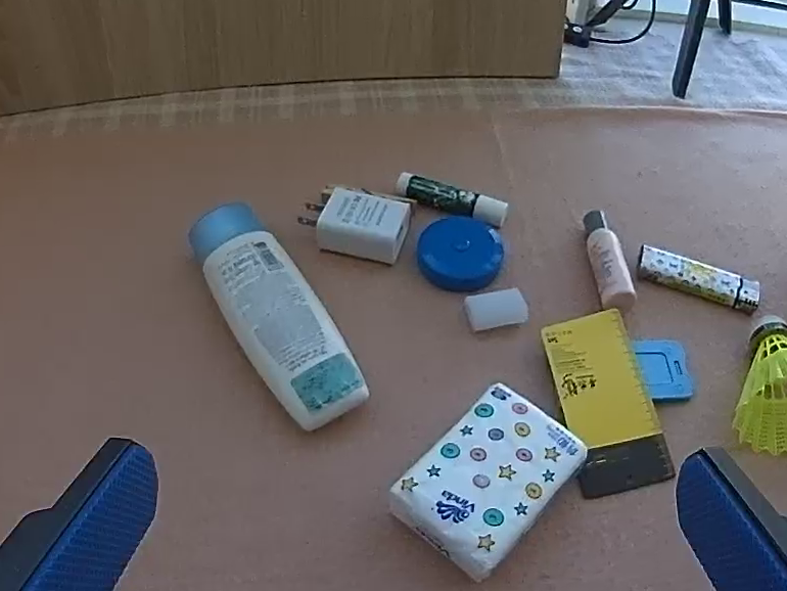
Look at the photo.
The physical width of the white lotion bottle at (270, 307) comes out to 4.5 cm.
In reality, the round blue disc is 5.0 cm wide.
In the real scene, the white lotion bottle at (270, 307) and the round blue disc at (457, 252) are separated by 11.1 cm, point to point.
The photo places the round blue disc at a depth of 35.6 cm.
